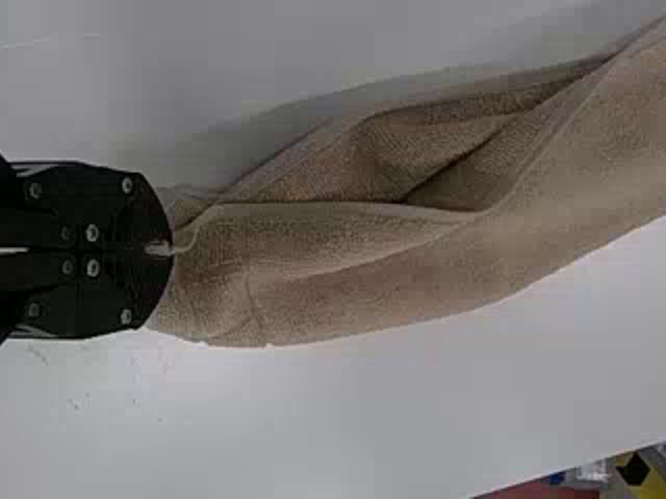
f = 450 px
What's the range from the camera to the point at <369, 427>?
roughly 37.4 cm
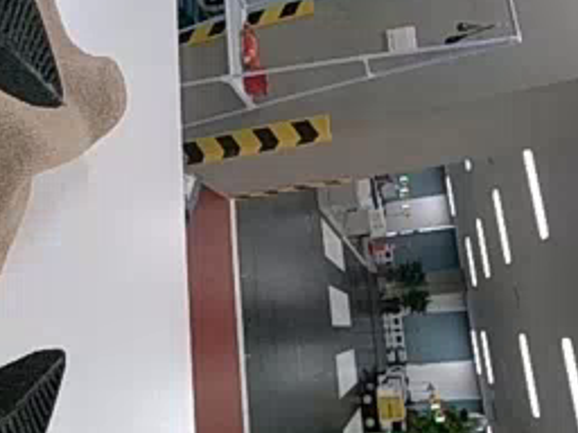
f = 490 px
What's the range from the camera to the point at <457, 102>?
roughly 212.4 cm
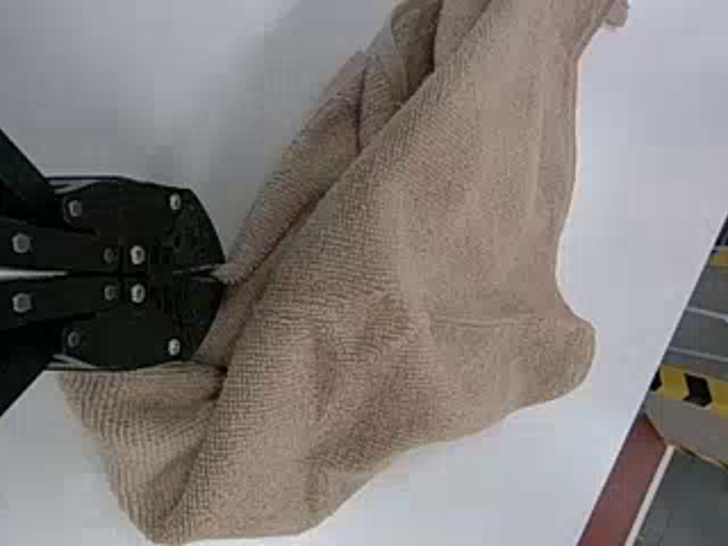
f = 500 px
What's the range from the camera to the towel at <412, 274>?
roughly 20.2 cm
